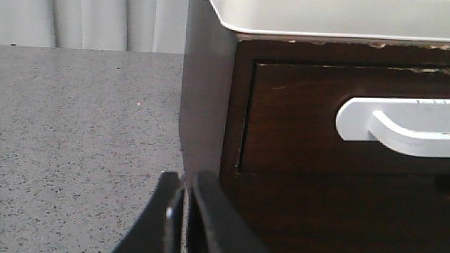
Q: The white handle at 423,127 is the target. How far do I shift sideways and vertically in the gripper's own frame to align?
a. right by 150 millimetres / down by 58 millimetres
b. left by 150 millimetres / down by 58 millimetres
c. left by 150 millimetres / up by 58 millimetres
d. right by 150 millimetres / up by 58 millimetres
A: a.
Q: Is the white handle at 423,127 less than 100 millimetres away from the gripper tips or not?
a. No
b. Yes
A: a.
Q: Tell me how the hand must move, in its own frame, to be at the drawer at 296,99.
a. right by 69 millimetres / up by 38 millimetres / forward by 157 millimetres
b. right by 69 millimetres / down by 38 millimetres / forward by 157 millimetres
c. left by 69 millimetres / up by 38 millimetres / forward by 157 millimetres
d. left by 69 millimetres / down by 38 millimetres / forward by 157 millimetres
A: b.
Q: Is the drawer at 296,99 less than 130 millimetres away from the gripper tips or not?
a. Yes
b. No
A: b.
